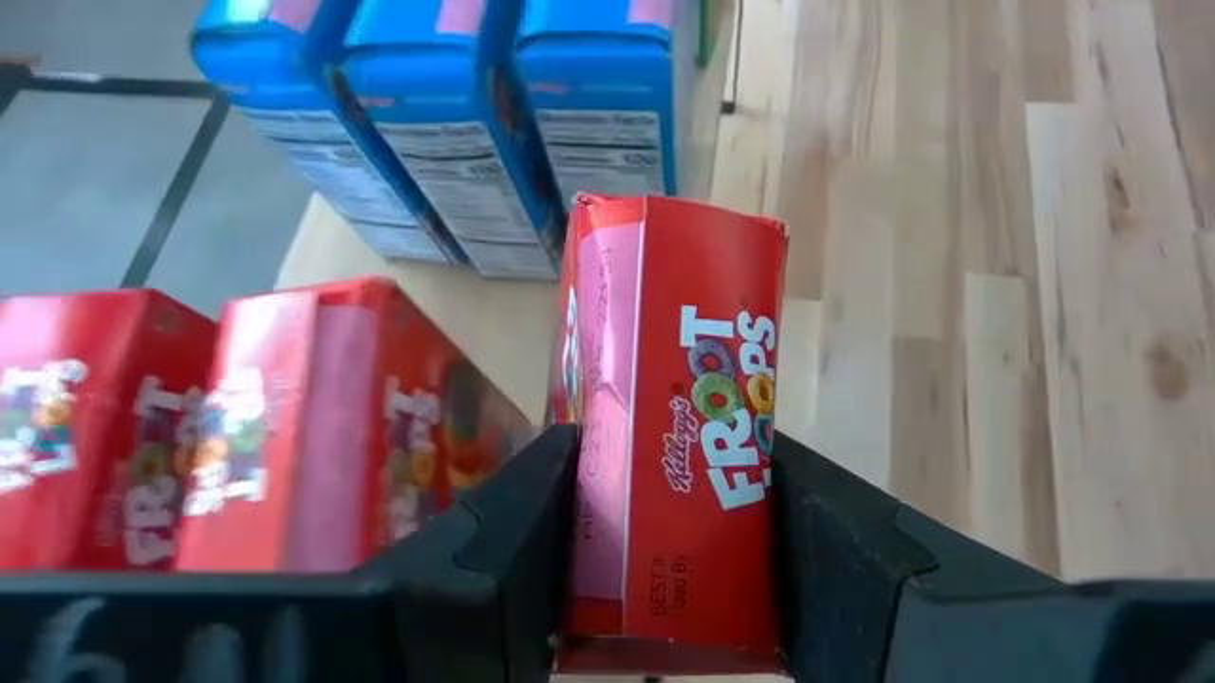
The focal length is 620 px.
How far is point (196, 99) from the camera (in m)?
1.831
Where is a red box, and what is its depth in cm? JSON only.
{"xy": [672, 277], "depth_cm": 9.3}
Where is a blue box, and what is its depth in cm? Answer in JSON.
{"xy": [268, 40], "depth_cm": 17.0}
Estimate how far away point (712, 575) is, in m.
0.083
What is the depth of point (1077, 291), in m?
0.383
